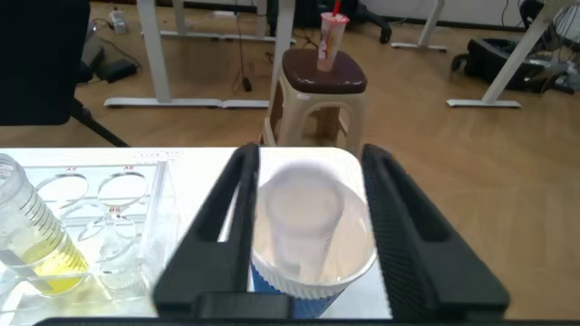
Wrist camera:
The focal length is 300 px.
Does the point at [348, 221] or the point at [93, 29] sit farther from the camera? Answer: The point at [93, 29]
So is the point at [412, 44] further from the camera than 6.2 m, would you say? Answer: No
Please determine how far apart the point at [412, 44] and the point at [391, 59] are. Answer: 0.42 m
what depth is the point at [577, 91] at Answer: 2.34 m
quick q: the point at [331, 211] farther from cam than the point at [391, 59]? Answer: No
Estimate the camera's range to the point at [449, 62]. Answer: 2.45 m
